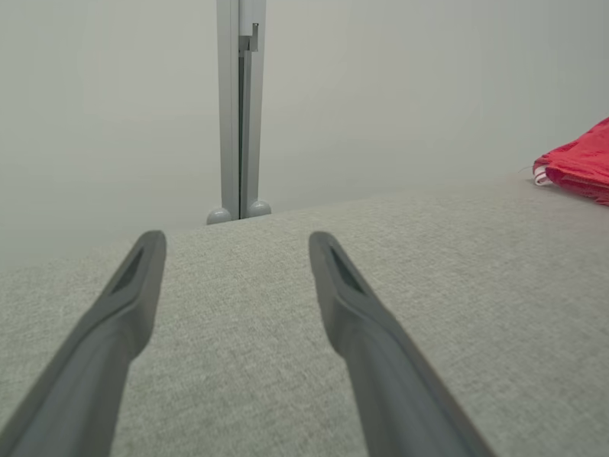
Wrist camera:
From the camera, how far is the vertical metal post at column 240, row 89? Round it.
Approx. 52cm

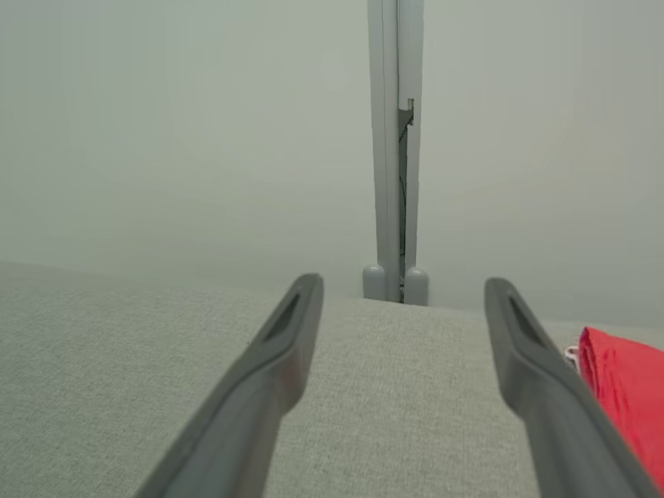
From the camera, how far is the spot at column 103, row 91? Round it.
Approx. 70cm

